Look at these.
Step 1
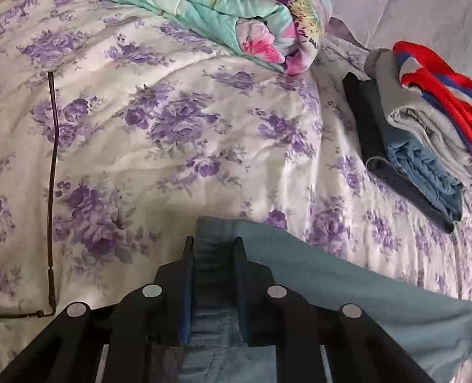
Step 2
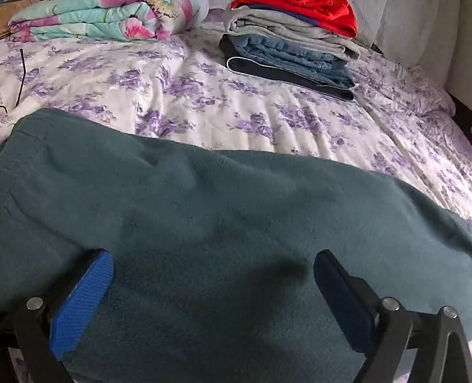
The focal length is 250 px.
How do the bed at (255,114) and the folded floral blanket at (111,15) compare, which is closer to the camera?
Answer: bed
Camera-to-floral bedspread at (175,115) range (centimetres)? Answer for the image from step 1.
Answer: 16.9
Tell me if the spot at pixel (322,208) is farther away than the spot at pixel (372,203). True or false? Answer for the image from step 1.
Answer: False
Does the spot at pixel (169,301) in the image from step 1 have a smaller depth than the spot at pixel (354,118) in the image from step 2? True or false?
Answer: True
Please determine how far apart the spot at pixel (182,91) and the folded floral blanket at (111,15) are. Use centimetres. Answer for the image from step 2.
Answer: 29.6
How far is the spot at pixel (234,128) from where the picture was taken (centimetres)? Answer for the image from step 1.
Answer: 17.9
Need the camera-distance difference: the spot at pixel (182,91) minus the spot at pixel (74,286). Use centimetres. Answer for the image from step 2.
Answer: 18.9
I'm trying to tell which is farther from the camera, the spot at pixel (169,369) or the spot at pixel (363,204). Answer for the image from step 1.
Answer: spot at pixel (363,204)
